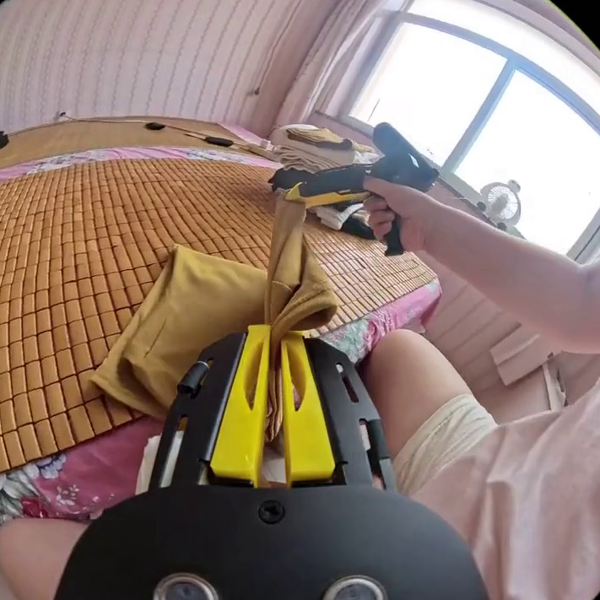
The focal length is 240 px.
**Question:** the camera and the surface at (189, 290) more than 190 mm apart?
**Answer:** Yes.

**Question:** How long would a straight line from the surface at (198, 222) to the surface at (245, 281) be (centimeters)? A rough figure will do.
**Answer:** 23 cm.

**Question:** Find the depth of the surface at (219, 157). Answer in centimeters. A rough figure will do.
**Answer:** 98 cm.

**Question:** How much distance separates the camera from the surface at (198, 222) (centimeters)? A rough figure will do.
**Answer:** 53 cm.

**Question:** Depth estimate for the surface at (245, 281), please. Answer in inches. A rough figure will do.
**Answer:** 17 in.

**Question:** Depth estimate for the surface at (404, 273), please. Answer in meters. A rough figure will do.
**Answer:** 0.86 m.

